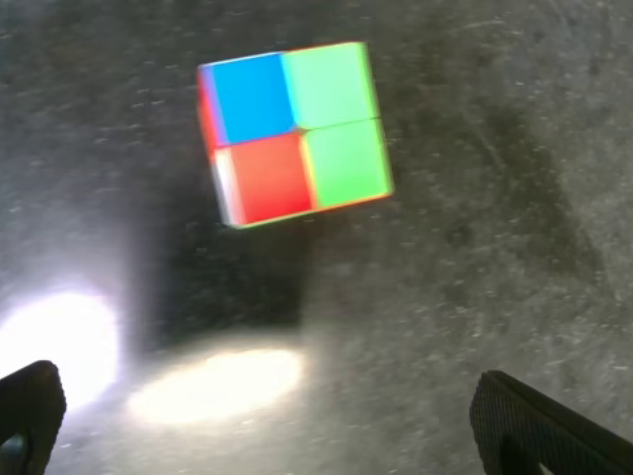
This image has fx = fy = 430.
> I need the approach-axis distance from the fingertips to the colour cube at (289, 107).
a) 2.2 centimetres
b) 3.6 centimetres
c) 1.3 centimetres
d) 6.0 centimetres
d)
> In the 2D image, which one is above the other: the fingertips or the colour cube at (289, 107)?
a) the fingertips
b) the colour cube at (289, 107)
b)
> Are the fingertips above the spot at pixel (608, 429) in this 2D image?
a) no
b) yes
b)
